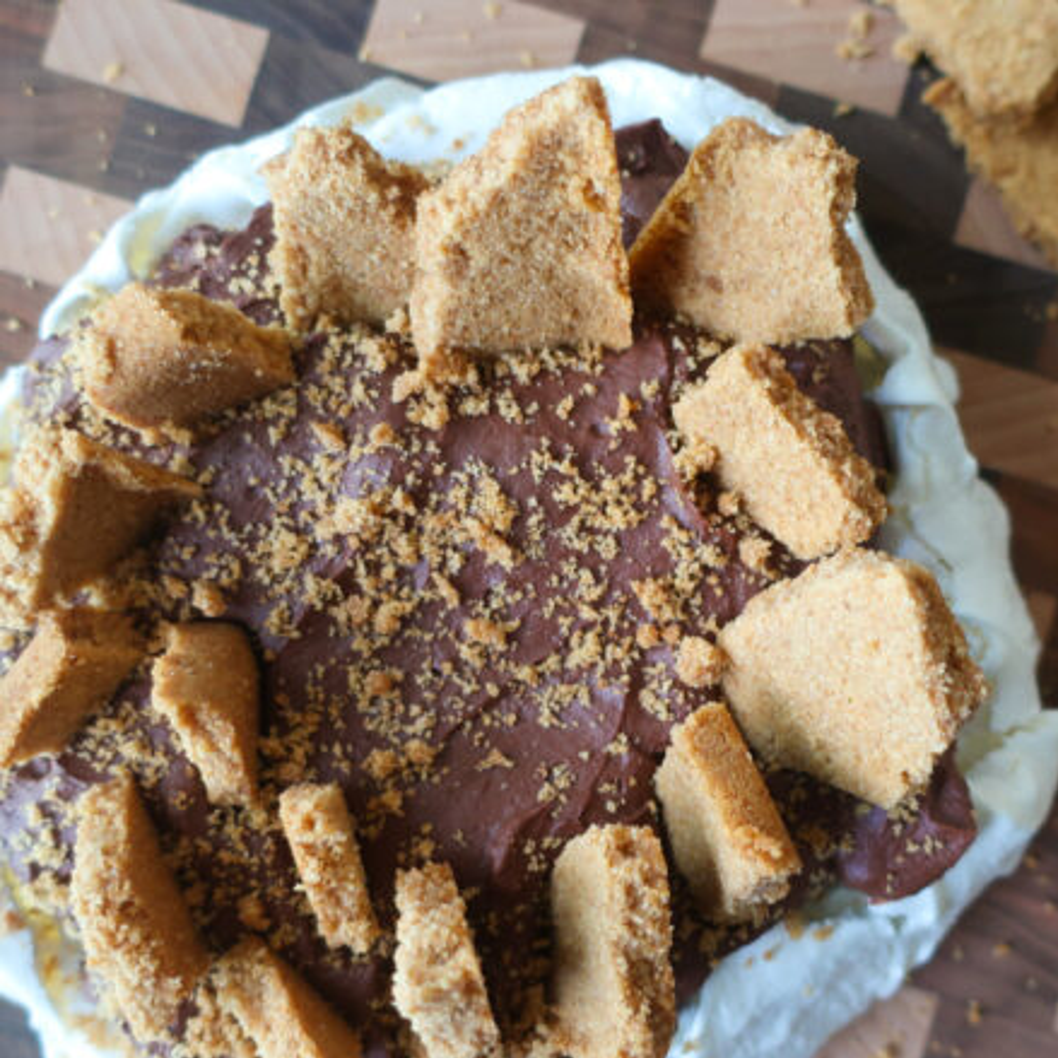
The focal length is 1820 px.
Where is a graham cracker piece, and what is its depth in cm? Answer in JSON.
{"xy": [529, 237], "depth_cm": 34.7}
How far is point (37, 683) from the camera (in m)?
0.354
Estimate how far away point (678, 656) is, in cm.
36.9
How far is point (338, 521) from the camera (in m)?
0.367
